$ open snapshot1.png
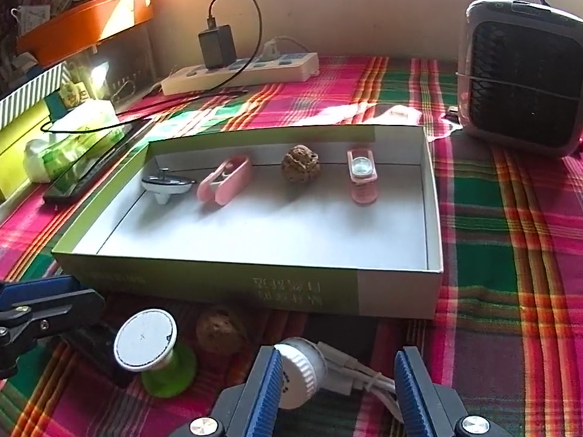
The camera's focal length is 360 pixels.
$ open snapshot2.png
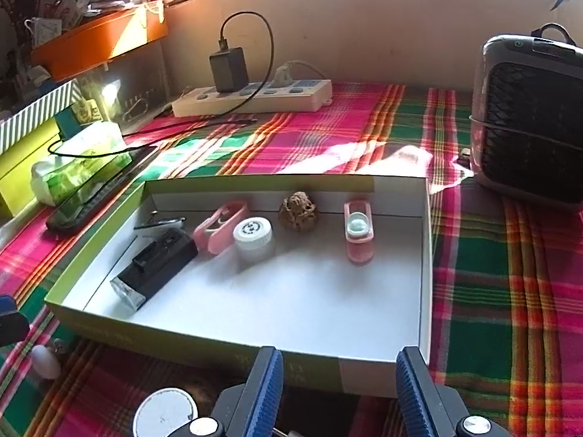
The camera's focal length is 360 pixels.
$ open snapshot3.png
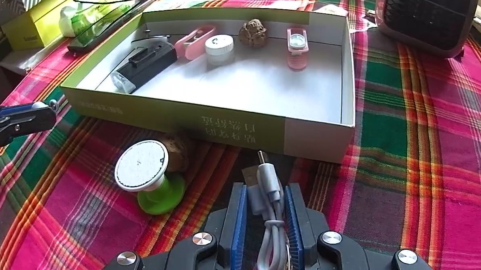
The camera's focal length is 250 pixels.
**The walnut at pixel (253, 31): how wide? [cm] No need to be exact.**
3 cm

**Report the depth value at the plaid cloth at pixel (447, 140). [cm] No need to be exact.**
16 cm

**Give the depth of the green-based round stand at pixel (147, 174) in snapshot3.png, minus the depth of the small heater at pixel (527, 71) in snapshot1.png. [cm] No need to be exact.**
-11 cm

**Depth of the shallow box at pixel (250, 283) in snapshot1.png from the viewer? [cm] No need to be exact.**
17 cm

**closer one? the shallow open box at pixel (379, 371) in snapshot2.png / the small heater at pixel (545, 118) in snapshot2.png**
The shallow open box

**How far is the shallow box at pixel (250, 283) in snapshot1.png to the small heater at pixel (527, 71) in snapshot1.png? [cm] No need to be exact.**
26 cm

